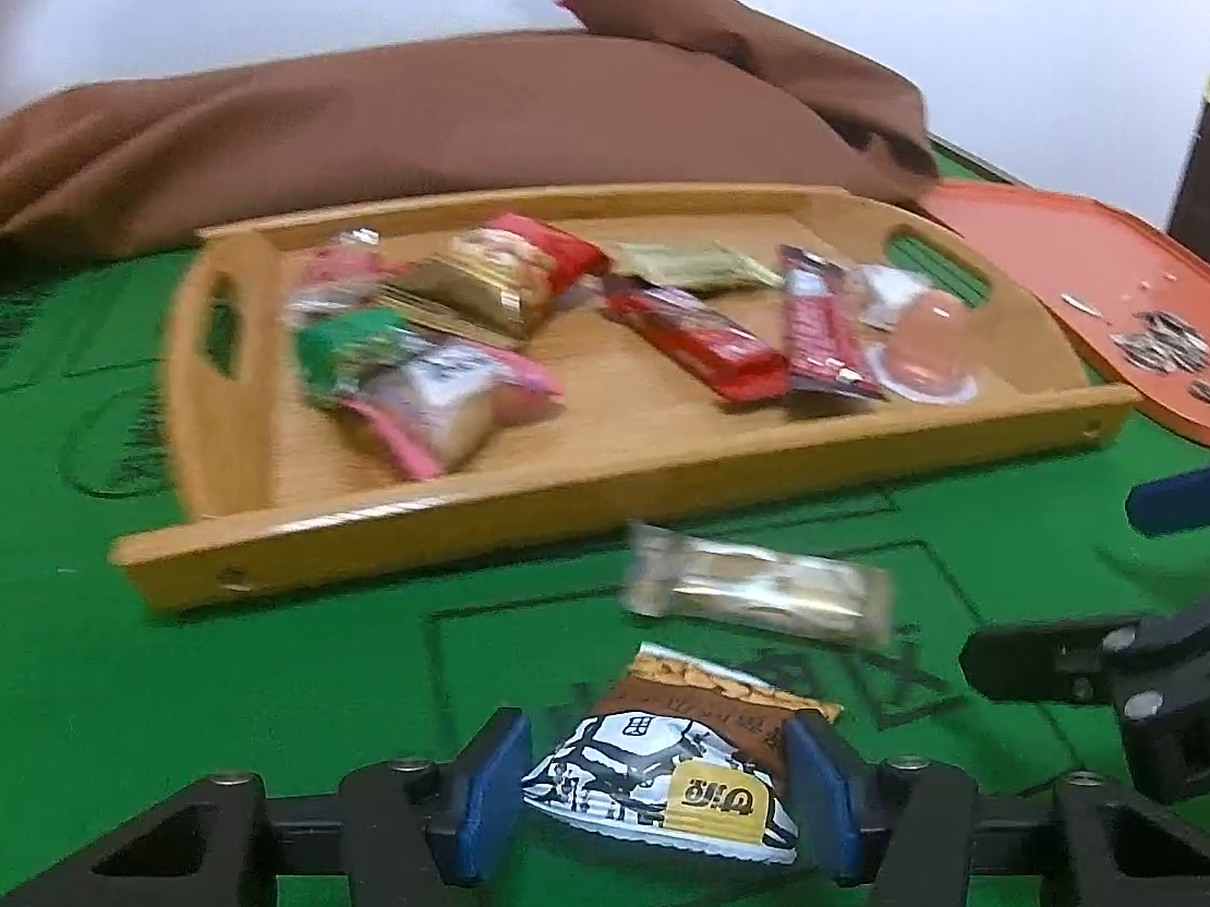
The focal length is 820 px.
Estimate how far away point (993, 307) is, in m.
0.35
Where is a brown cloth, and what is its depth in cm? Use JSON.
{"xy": [449, 116], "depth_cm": 42.6}
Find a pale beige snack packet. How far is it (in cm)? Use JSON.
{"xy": [757, 591], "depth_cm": 21.4}
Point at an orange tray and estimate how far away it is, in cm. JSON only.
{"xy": [1049, 237], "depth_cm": 54.2}
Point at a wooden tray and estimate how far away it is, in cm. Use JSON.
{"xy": [558, 496], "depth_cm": 22.1}
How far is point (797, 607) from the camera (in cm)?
21.3
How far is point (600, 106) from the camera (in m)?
0.48
